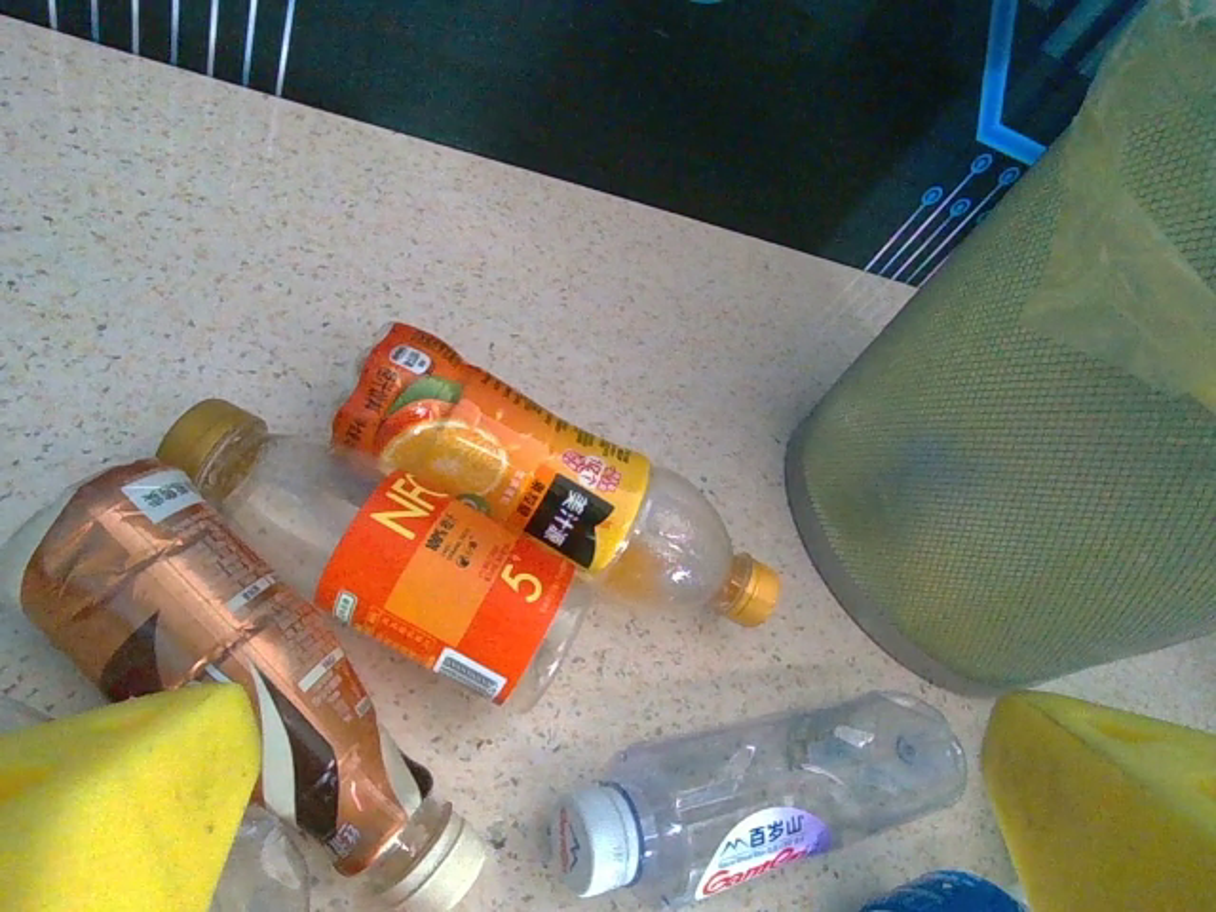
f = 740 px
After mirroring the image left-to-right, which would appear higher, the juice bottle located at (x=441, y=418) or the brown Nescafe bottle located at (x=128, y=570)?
the juice bottle
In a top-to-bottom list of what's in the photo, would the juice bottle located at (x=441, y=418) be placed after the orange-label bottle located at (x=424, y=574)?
no
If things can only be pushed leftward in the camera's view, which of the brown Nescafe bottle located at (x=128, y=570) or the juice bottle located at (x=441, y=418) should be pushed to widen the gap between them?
the brown Nescafe bottle
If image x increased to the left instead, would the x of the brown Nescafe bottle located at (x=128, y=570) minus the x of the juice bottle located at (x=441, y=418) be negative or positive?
positive
